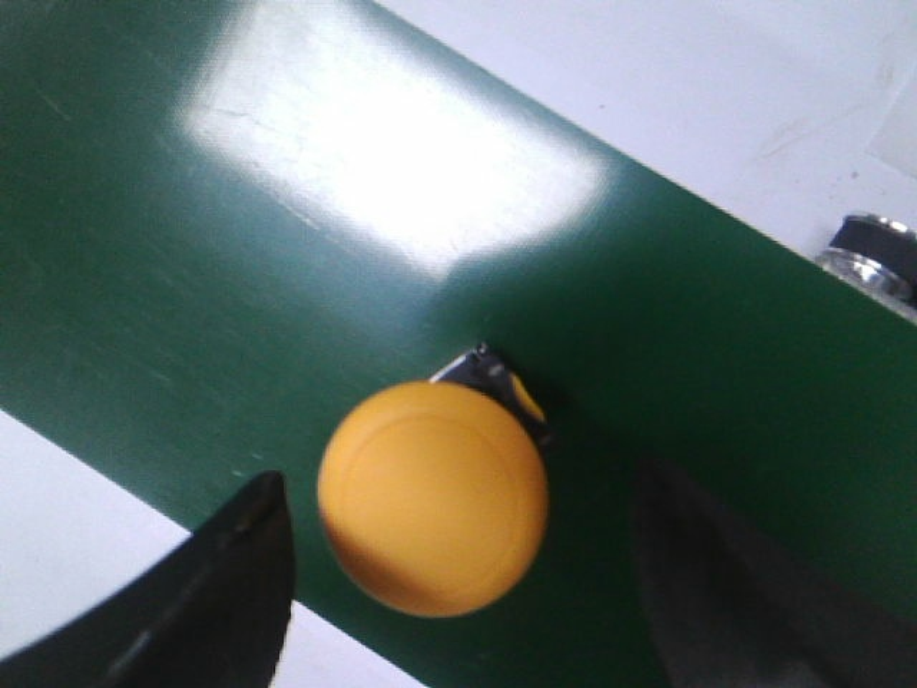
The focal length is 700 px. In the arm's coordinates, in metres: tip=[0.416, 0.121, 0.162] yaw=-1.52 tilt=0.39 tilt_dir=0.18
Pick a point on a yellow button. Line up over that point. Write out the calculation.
Yellow button: at (434, 486)
Spot straight below the gripper: (472, 518)
Error right in the image ≈ -0.007 m
Error up in the image ≈ 0.005 m
Image right, in the arm's axes = (cos(yaw), sin(yaw)) = (cos(-1.52), sin(-1.52)) = (0.051, -0.999)
Image up, in the arm's axes = (-sin(yaw), cos(yaw)) = (0.999, 0.051)
Move = error right × image right + error up × image up = -0.007 × (0.051, -0.999) + 0.005 × (0.999, 0.051) = (0.005, 0.007) m
Goal = tip + move = (0.416, 0.121) + (0.005, 0.007) = (0.421, 0.128) m
Distance to move = √(0.005² + 0.007²) = 0.009 m
Lined up already (within 0.02 m)? 0.009 < 0.02, so yes
